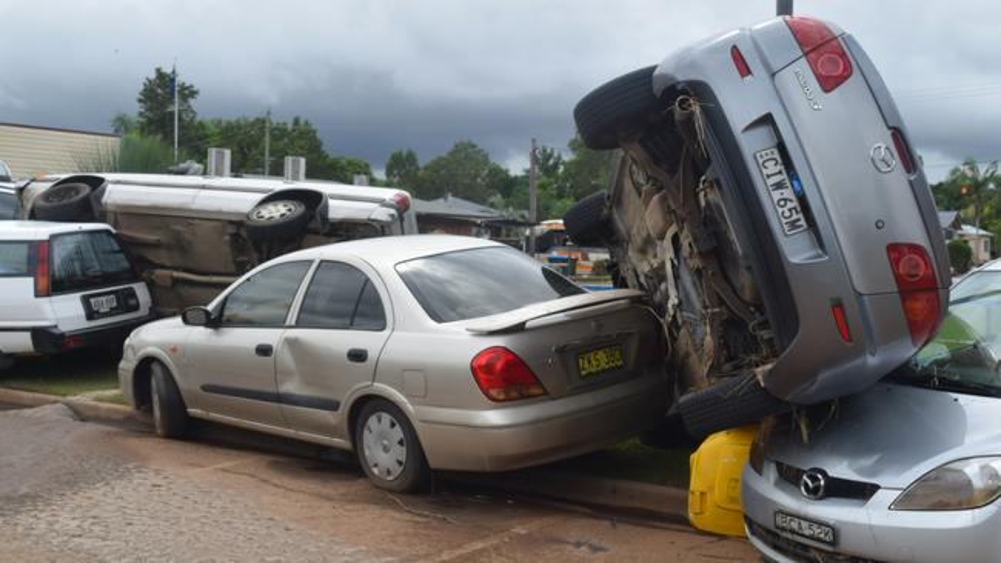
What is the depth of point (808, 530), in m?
3.824
